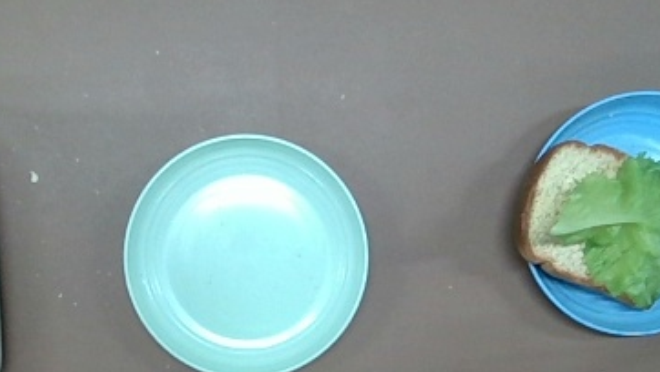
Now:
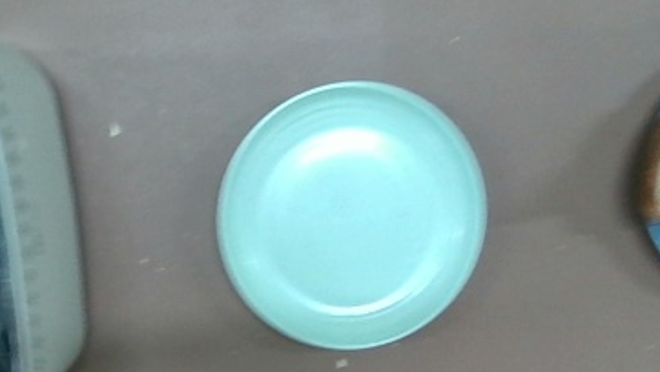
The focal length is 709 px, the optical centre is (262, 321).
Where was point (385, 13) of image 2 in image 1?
[278, 74]
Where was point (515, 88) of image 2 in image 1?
[400, 140]
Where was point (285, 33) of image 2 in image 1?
[187, 91]
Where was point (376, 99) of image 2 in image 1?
[267, 149]
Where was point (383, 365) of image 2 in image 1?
out of view
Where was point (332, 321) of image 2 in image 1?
[232, 354]
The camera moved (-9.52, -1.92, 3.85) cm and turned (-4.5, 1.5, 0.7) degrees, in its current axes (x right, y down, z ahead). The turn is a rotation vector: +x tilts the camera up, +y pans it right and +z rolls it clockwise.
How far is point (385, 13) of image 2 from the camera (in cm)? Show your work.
In image 1: (278, 74)
Lens distortion: small
With the camera's turn undone = (278, 74) rotated by (4.5, -1.5, -0.7) degrees = (256, 10)
Disparity in x = 256 − 385 = -129 px
Pixels from centre = 256 − 262 = -6 px
Depth = (focal length × move right − pixels from centre × move ahead) ÷ disparity = (709 × (-9.52) − (-6) × 3.85) ÷ (-129) = (-6749.68 − (-23.1)) ÷ (-129) = -6726.58 ÷ (-129) = 52.1 cm
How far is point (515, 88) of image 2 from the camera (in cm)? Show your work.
In image 1: (400, 140)
Lens distortion: small
With the camera's turn undone = (400, 140) rotated by (4.5, -1.5, -0.7) degrees = (381, 79)
Disparity in x = 381 − 515 = -134 px
Pixels from centre = 381 − 262 = 119 px
Depth = (focal length × move right − pixels from centre × move ahead) ÷ disparity = (709 × (-9.52) − 119 × 3.85) ÷ (-134) = (-6749.68 − 458.15) ÷ (-134) = -7207.83 ÷ (-134) = 53.8 cm
